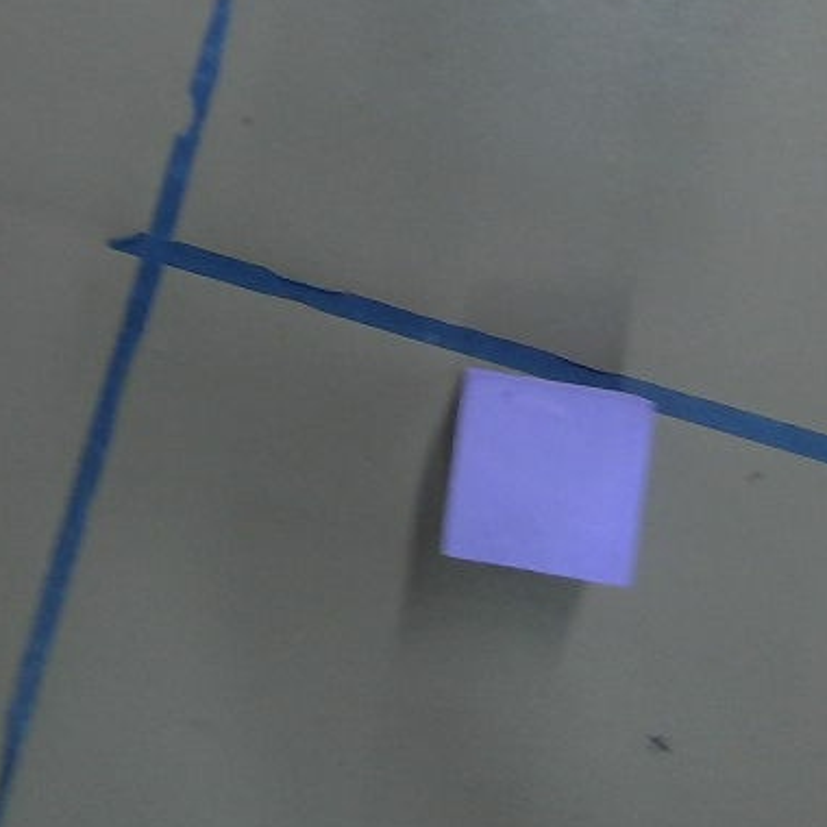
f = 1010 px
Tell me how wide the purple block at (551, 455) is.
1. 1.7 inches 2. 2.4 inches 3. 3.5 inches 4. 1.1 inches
2. 2.4 inches
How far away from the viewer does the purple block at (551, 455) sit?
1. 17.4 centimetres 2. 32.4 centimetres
2. 32.4 centimetres
